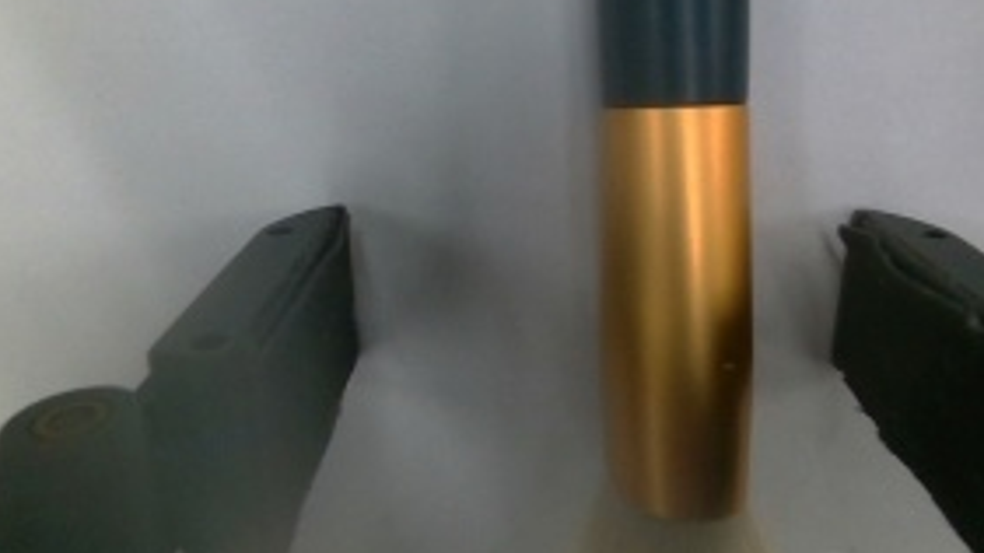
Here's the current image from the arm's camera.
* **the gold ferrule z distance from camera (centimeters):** 7.2
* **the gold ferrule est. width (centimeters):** 1.5
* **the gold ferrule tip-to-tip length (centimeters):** 4.1
